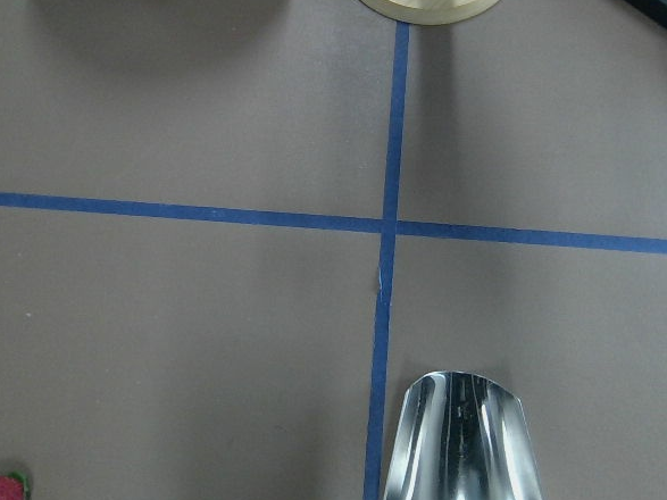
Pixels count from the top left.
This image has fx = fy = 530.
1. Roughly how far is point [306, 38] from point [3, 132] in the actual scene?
9.1 in
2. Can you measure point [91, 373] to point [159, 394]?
1.9 in
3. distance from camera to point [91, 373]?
14.0 in
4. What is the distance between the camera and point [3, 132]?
15.2 in
